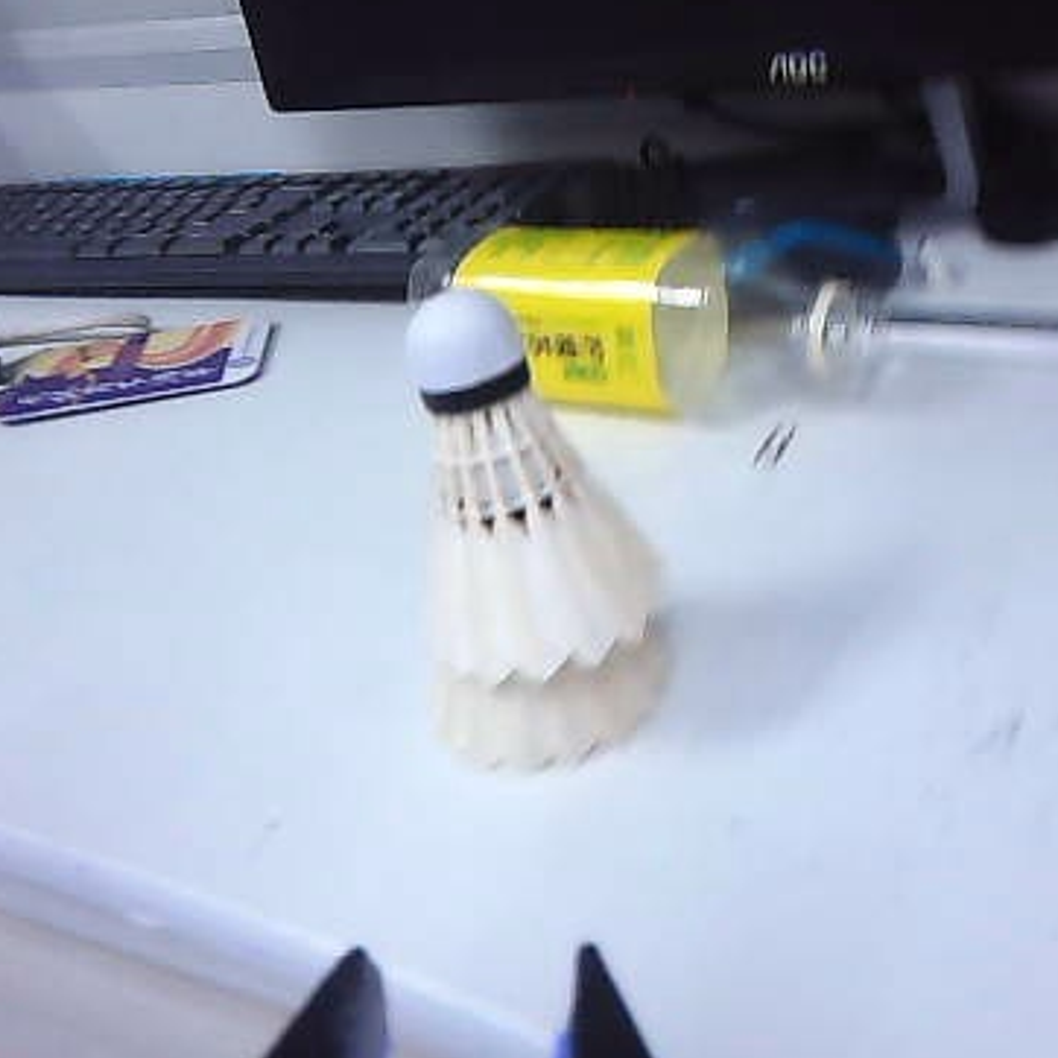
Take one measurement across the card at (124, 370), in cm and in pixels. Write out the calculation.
Physical span ≈ 11.4 cm
Edge pixels: (6, 390), (268, 346)
Span in the image = √((268 − 6)² + (390 − 346)²) = 266 px
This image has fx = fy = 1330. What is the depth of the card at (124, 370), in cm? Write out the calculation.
Depth = focal length × physical span / span in the image = 1330 × 11.4 / 266 = 57.0 cm
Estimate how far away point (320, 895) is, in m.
0.300
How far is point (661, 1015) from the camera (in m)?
0.259
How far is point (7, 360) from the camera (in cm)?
60.9
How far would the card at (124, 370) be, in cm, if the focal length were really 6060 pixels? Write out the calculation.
Depth = focal length × physical span / span in the image = 6060 × 11.4 / 266 = 259.7 cm
